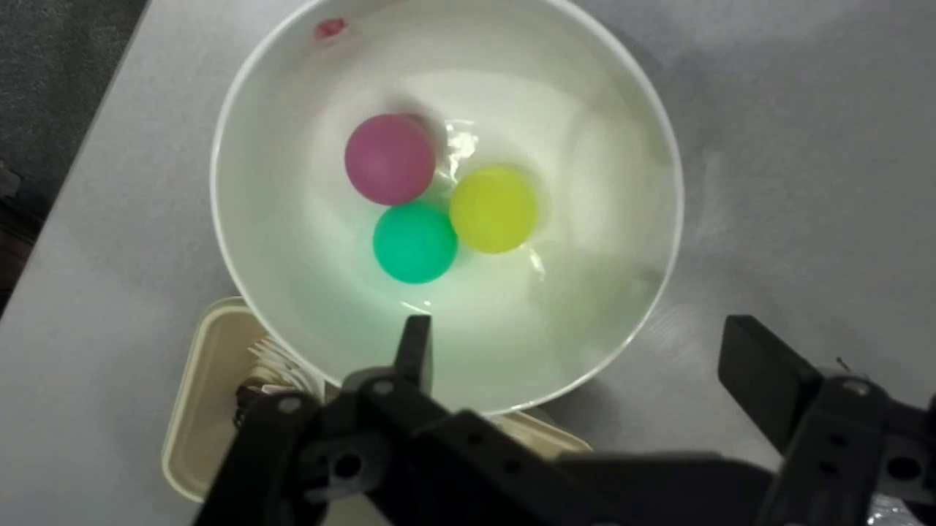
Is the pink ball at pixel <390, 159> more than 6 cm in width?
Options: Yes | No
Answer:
No
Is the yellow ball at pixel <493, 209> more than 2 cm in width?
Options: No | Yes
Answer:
Yes
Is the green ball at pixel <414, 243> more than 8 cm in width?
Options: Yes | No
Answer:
No
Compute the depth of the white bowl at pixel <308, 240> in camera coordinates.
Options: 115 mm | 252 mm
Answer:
252 mm
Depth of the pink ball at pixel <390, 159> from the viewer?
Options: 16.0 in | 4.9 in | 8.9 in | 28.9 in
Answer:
8.9 in
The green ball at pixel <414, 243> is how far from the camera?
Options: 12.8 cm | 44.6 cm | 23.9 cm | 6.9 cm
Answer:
23.9 cm
